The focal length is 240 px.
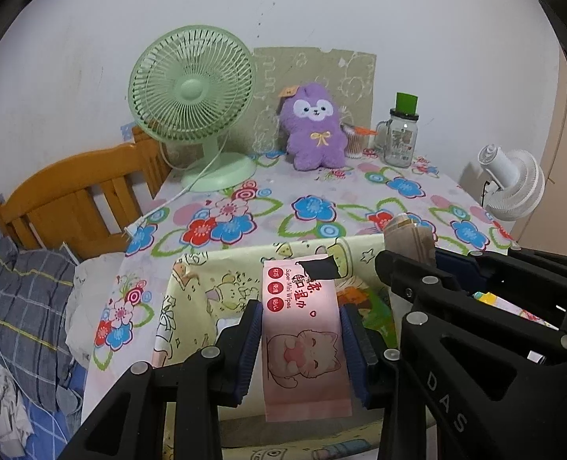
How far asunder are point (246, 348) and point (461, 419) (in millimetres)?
75

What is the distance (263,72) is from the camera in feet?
1.668

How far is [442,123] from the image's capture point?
622 mm

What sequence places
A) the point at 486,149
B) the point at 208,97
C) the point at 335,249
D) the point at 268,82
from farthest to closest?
1. the point at 486,149
2. the point at 268,82
3. the point at 208,97
4. the point at 335,249

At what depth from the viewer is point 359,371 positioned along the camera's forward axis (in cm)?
6.8

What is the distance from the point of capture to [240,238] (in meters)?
0.360

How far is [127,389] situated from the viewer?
52mm

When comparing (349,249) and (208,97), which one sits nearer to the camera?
(349,249)

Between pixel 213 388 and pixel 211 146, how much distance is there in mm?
500

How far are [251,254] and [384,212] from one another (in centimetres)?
29.3

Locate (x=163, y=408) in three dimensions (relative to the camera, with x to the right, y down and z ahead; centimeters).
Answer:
(-4.4, 6.1, 6.0)

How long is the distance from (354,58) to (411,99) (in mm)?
190

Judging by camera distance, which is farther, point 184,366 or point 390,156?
point 390,156

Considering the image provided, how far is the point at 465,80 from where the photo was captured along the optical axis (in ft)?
1.708

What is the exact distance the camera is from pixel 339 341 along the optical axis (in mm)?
106

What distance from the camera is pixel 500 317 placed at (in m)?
0.046

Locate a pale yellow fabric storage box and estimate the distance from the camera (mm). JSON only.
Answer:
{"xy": [202, 281], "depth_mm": 202}

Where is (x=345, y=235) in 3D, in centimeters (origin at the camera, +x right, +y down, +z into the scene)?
(9.2, 0.8, 35.3)

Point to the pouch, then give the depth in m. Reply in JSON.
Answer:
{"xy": [407, 232], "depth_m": 0.121}
